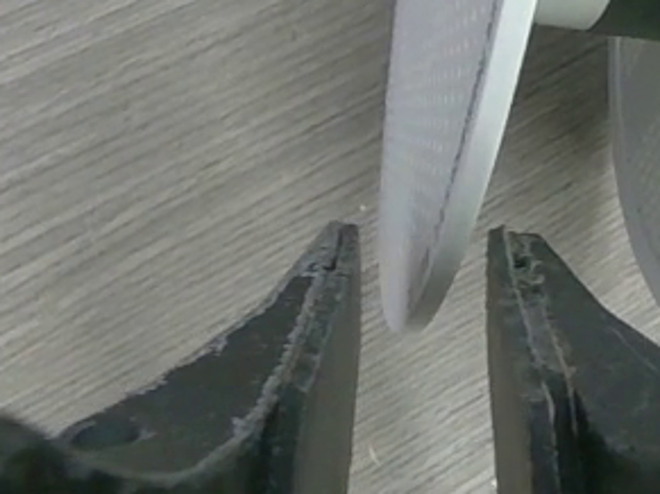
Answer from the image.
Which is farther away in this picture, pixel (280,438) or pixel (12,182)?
Pixel (12,182)
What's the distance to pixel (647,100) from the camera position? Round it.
22 cm
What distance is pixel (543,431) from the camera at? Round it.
8 cm
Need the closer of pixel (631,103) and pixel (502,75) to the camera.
Pixel (502,75)
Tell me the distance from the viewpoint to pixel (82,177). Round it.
26 cm
